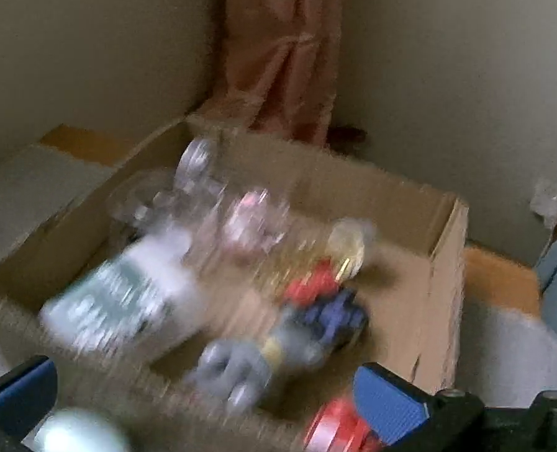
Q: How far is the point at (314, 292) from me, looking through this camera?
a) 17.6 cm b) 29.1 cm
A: b)
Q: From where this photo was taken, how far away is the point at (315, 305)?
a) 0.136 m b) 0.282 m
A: b)
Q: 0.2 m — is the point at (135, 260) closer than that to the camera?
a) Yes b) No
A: b)
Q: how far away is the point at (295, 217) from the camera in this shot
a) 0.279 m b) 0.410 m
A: b)
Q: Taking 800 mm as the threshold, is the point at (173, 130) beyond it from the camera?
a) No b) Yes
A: a)
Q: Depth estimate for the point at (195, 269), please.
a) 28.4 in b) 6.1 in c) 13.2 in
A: c)
